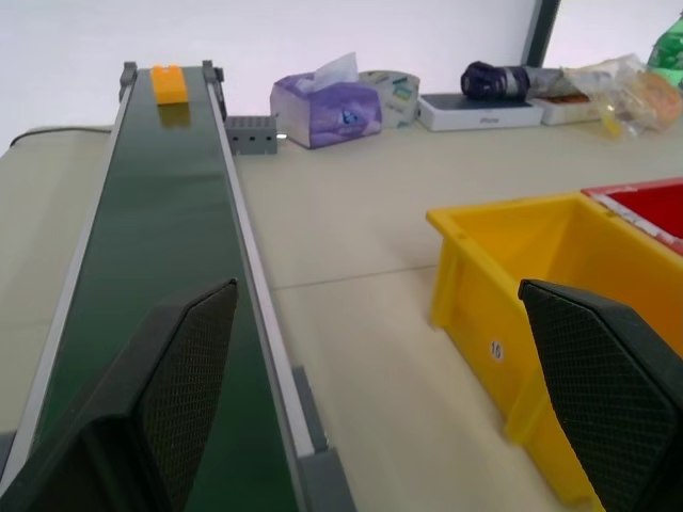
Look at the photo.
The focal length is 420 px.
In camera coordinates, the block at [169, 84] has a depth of 446mm.
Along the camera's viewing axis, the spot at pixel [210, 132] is 365mm out.
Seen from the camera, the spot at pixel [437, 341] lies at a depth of 273mm.
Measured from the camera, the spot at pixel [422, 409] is 226mm away.
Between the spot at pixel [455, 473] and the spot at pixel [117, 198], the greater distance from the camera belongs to the spot at pixel [117, 198].
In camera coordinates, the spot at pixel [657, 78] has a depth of 641mm.
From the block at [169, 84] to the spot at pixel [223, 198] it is 258mm.
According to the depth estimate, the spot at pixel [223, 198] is 265mm from the camera.
